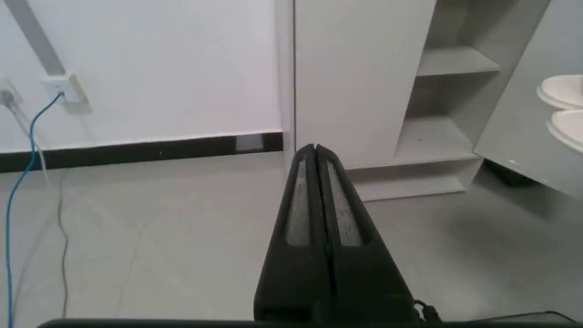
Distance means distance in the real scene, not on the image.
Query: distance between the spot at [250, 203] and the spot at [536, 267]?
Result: about 62.8 cm
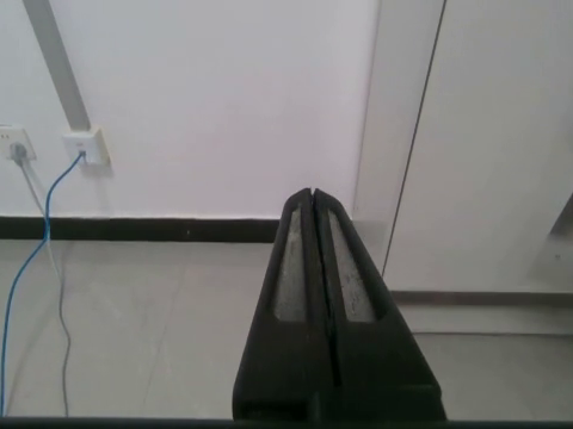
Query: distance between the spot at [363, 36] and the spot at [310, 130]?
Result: about 16.8 cm
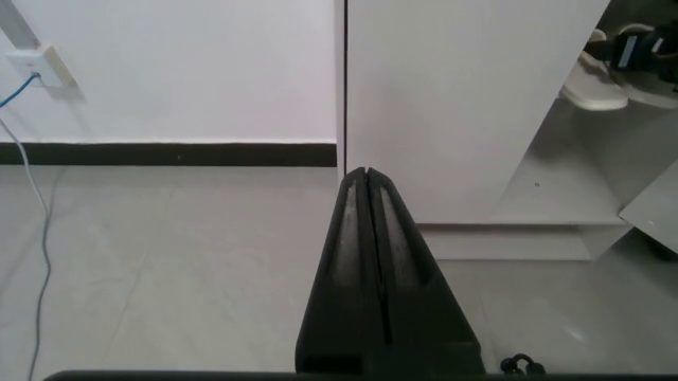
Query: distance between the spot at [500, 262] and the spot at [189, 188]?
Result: about 60.2 cm
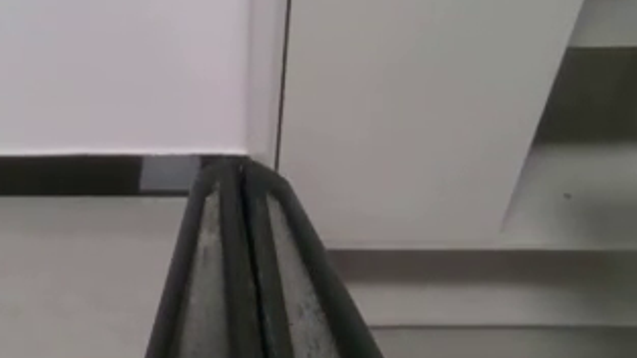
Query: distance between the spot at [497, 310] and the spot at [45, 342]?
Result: about 48.0 cm
